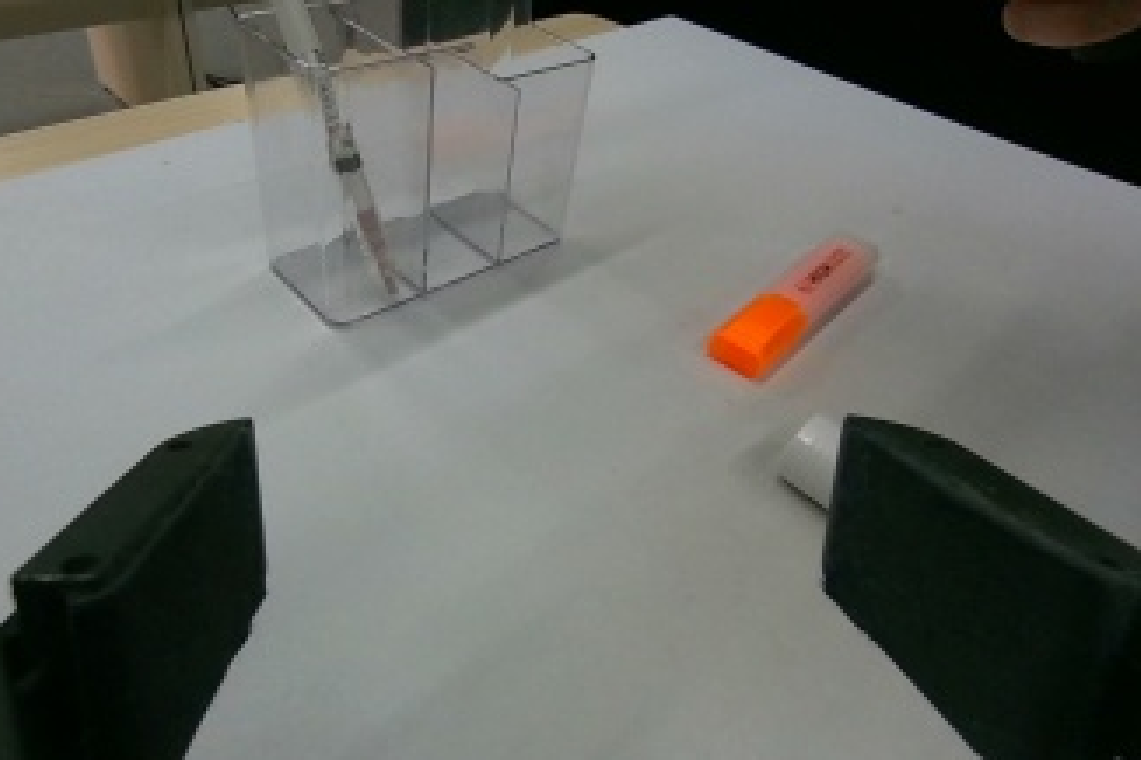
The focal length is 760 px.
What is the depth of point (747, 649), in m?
0.216
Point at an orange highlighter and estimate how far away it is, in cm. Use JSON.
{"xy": [750, 344], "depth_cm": 30.1}
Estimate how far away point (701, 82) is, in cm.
54.7
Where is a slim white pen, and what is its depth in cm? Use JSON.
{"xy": [299, 29], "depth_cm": 25.6}
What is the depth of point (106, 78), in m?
2.081
